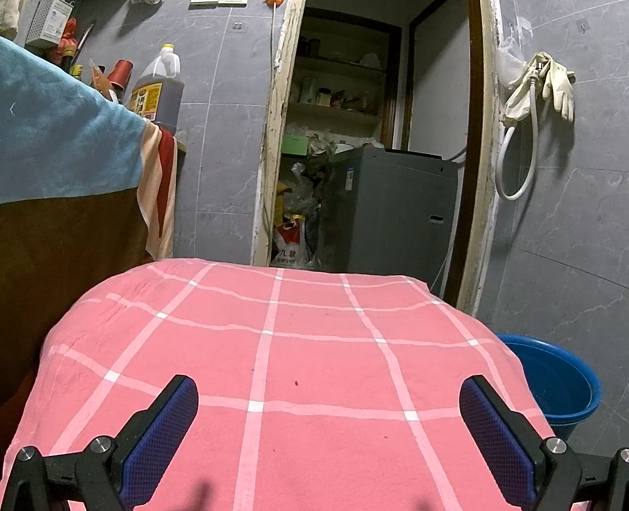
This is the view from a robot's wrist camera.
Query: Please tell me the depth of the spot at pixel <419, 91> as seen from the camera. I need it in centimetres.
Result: 172.7 cm.
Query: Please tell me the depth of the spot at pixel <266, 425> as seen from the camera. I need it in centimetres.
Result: 16.4 cm.
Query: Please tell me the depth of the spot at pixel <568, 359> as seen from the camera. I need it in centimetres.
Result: 41.2 cm.
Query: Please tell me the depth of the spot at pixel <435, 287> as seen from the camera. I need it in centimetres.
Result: 133.9 cm.
